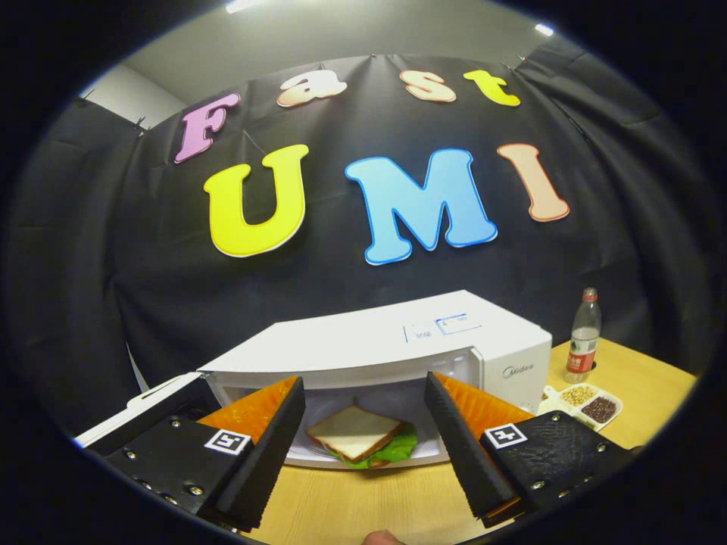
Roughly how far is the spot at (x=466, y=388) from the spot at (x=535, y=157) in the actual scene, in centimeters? 79.1 centimeters
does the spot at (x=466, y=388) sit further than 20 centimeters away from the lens no
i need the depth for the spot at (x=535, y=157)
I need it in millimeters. 530 millimeters
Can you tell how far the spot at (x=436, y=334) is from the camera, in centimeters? 25.9 centimeters
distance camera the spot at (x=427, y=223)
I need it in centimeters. 54.0 centimeters
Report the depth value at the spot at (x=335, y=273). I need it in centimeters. 54.2 centimeters
